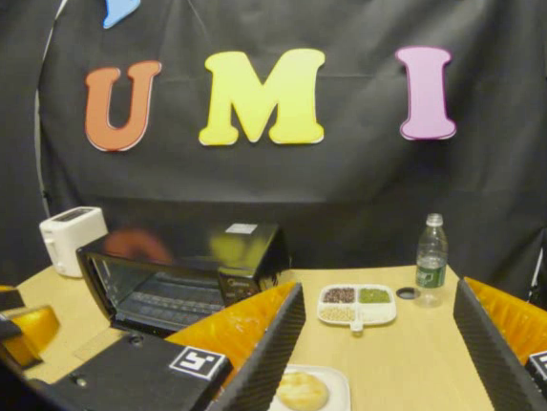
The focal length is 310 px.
* **front-most of the spot at pixel <472, 93>, the spot at pixel <128, 53>:** spot at pixel <472, 93>
* **front-most of the spot at pixel <487, 363>, the spot at pixel <442, 151>:** spot at pixel <487, 363>
* **front-most of the spot at pixel <429, 222>, the spot at pixel <389, 215>:** spot at pixel <429, 222>
* **straight-line distance the spot at pixel <429, 222> to the spot at pixel <128, 53> (inches):** 41.6
